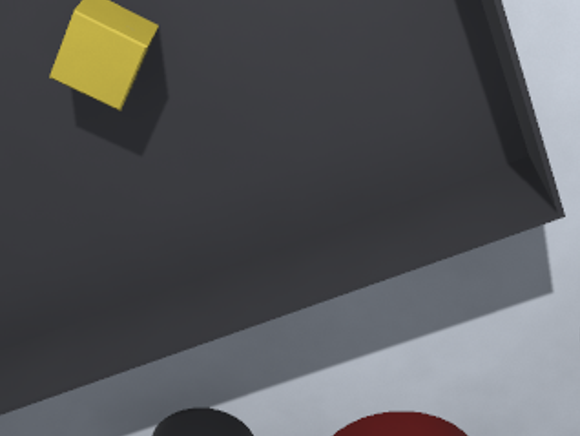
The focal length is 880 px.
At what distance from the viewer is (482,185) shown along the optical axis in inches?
14.91

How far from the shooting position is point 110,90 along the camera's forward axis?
13.58 inches

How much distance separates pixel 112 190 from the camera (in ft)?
1.301

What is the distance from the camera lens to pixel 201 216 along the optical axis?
40.1cm

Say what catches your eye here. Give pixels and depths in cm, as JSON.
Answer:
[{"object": "bin", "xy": [72, 210], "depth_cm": 40.2}, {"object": "block", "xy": [103, 50], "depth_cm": 33.8}]

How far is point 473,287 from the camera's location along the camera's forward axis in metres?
0.419

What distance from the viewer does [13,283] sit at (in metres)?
0.420

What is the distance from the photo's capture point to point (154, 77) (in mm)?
372
